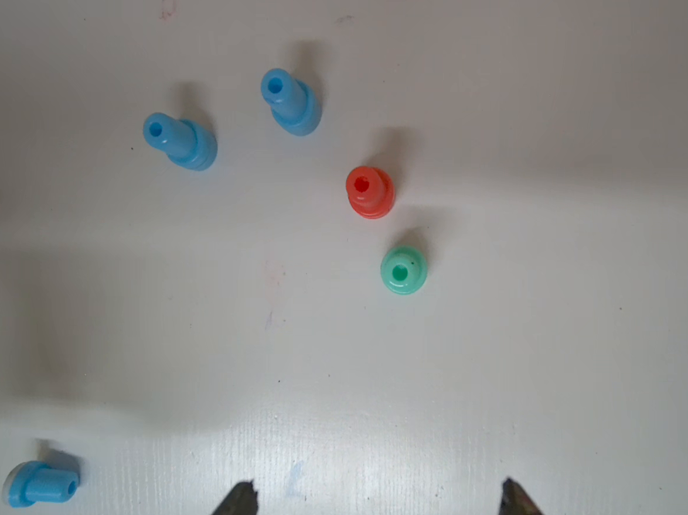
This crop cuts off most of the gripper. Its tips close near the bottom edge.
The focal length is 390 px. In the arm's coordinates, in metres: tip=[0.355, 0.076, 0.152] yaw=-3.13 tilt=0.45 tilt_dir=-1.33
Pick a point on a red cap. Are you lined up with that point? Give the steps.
Red cap: pixel (370, 186)
Where the gripper would land: (404, 368)
Offset right in the image ≈ -0.016 m
Offset up in the image ≈ 0.093 m
Image right, in the arm's axes = (cos(yaw), sin(yaw)) = (cos(-3.13), sin(-3.13)) = (-1.000, -0.012)
Image up, in the arm's axes = (-sin(yaw), cos(yaw)) = (0.012, -1.000)
Move = offset right * image right + offset up * image up = -0.016 * (-1.000, -0.012) + 0.093 * (0.012, -1.000) = (0.017, -0.093) m
Goal = tip + move = (0.355, 0.076) + (0.017, -0.093) = (0.372, -0.017) m
Length of the move = sqrt(0.017^2 + (-0.093)^2) = 0.095 m
Lined up (within 0.02 m)? 0.095 >= 0.02, so no
